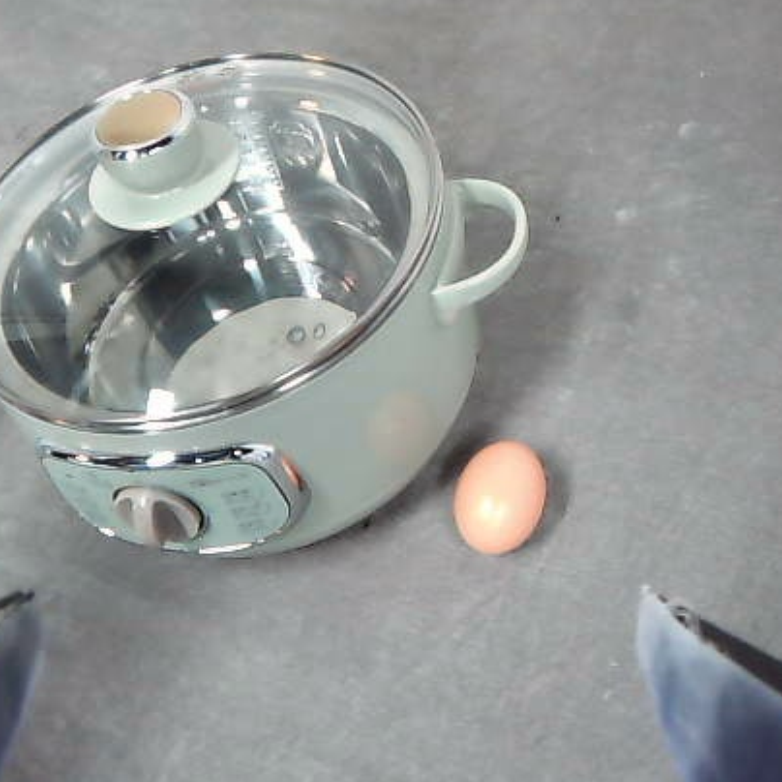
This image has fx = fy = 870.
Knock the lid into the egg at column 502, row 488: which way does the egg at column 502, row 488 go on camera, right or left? Right.
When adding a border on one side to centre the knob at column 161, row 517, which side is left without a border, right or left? Right.
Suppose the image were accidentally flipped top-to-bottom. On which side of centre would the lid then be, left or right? Left.
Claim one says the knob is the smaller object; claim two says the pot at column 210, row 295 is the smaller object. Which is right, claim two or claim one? Claim one.
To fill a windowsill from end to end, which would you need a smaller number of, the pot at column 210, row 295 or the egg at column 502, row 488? The pot.
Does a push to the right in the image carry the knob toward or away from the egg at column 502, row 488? Toward.
